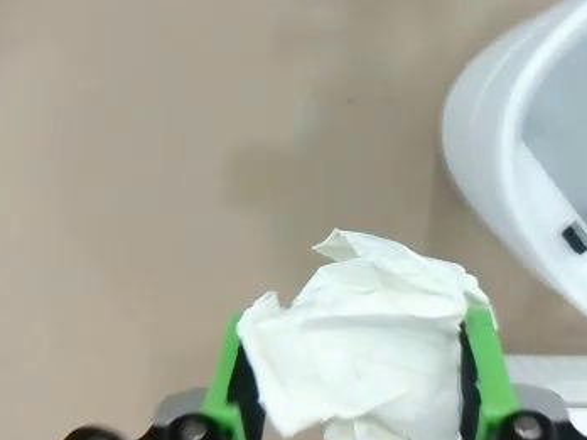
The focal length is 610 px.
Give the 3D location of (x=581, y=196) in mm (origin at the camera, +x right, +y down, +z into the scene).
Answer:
(161, -12, 320)

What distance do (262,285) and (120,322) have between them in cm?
9.4

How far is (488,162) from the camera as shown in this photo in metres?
0.22

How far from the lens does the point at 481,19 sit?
0.32 m

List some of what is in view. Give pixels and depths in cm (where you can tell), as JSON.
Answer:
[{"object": "brown table", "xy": [140, 128], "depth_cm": 34.6}, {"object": "white bin", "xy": [484, 117]}]

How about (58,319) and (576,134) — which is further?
(58,319)

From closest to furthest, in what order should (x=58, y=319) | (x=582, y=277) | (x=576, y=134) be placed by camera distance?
(x=582, y=277) → (x=576, y=134) → (x=58, y=319)

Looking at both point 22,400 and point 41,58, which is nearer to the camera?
point 41,58

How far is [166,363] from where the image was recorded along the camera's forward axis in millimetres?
372

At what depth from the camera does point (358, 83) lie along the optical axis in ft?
1.09

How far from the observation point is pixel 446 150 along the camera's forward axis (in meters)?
0.33

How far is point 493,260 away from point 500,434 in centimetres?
26.4

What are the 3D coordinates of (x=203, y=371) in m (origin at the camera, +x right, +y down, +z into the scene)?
(-0.057, 0.094, 0.371)

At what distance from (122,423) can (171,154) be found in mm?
181

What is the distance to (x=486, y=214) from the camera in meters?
0.27

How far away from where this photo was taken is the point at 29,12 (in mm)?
338

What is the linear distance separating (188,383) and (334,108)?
0.19m

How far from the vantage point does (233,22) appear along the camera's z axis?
331 mm
